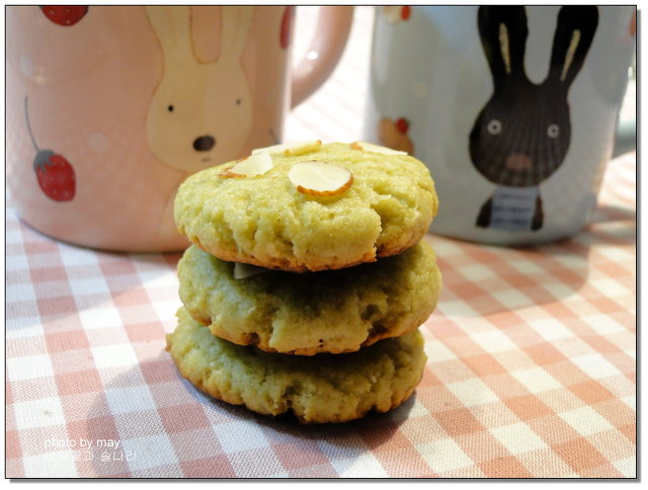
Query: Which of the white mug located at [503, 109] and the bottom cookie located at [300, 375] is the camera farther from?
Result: white mug
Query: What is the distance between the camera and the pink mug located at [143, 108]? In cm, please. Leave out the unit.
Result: 28.1
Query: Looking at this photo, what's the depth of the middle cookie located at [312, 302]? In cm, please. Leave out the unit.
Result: 22.2
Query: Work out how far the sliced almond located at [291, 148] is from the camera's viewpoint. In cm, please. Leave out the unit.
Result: 24.6
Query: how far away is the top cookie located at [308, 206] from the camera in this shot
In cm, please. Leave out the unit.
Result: 21.5
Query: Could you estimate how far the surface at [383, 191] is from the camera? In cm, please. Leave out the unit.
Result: 22.5
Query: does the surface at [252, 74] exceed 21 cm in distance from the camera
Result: yep
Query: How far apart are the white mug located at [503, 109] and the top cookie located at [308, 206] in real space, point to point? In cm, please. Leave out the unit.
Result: 11.5
